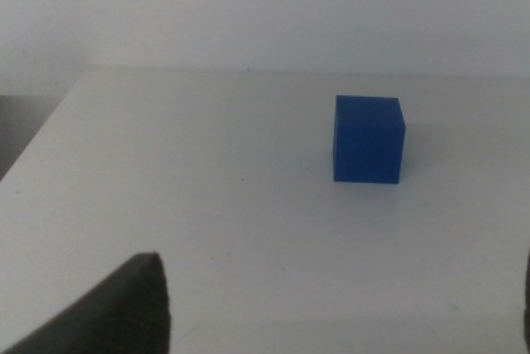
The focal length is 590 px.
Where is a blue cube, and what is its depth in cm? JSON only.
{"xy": [370, 137], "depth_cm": 43.9}
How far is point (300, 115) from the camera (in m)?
0.566
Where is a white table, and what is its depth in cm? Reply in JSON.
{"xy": [176, 203], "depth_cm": 43.3}
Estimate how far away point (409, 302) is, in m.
0.351
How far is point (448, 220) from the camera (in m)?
0.426
